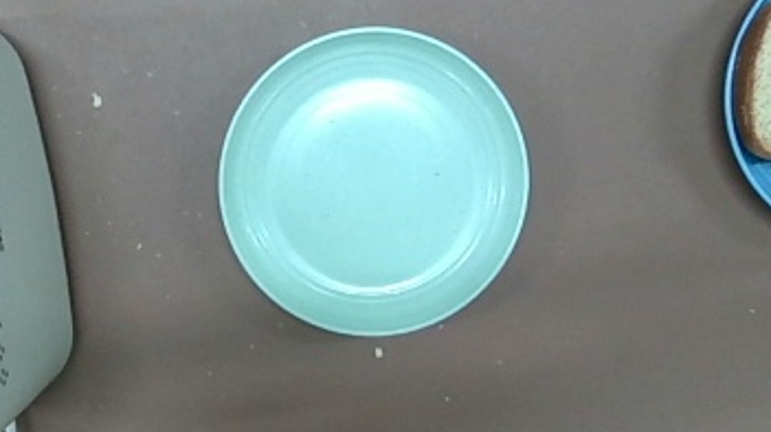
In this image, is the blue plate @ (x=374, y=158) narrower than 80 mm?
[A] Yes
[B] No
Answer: [B]
